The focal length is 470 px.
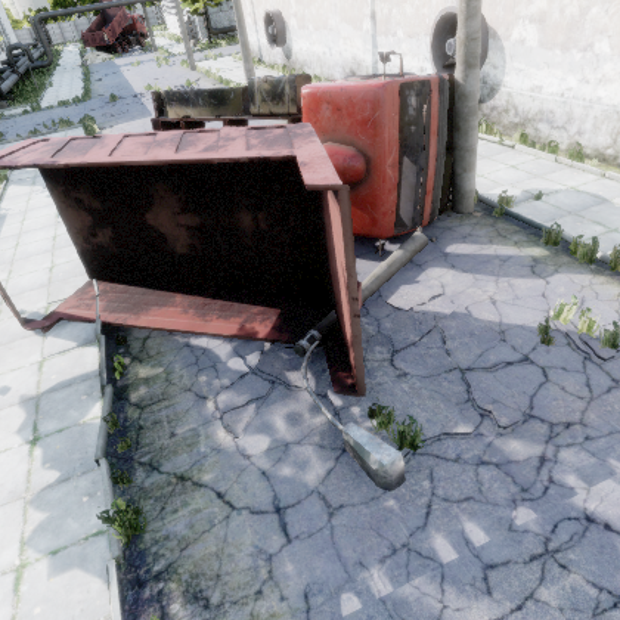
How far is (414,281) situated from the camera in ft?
29.3

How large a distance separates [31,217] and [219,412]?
1148cm

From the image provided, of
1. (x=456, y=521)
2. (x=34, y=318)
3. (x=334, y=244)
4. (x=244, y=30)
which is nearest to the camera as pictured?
(x=456, y=521)

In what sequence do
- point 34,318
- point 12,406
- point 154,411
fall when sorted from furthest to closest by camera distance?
point 34,318 → point 12,406 → point 154,411

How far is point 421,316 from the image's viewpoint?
7.91 m

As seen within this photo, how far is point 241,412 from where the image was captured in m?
6.69

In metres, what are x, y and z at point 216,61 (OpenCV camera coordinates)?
(-7.98, -21.13, 40.27)

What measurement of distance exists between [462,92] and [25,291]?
10253mm

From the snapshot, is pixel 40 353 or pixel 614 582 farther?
pixel 40 353

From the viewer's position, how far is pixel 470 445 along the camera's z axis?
5.81m

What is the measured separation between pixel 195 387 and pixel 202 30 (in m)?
59.4

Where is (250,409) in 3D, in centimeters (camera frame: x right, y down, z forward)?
(-86, 143, 675)

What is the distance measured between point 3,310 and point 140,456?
599 centimetres

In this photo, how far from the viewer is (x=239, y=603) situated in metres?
4.64

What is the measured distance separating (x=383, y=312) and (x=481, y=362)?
197 centimetres

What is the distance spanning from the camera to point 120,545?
522 cm

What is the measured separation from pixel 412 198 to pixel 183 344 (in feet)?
17.8

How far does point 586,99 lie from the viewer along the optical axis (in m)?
12.1

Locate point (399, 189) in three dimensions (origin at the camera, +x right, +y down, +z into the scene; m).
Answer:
(1.99, -2.68, 10.58)

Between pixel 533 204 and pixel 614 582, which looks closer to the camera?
pixel 614 582

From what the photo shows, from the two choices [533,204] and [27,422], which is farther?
[533,204]

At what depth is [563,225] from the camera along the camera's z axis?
32.6 feet

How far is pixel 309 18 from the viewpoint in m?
25.2
